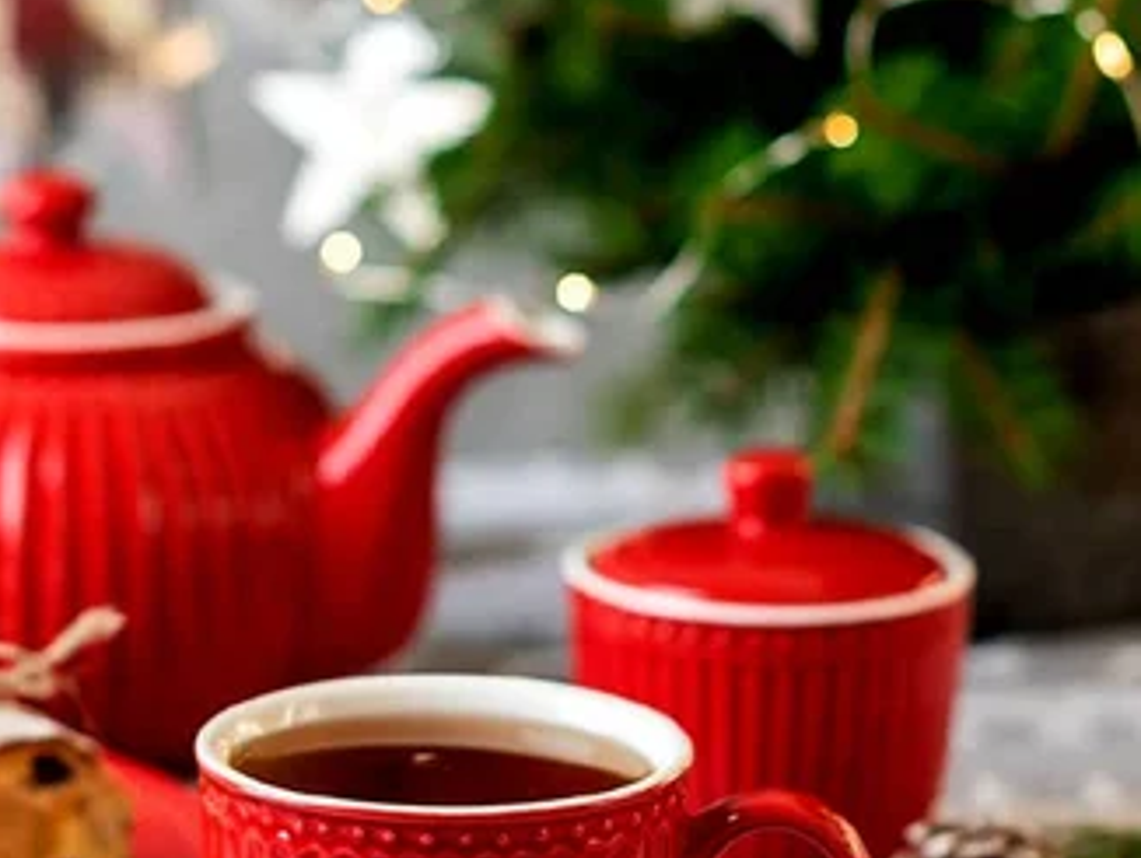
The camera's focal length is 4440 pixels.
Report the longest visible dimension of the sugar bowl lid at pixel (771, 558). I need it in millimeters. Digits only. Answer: 89
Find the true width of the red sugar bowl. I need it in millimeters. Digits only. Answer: 84
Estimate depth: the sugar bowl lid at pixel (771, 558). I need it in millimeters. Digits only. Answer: 990
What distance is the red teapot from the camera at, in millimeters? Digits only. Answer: 1050
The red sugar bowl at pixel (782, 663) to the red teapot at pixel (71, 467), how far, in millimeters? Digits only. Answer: 184
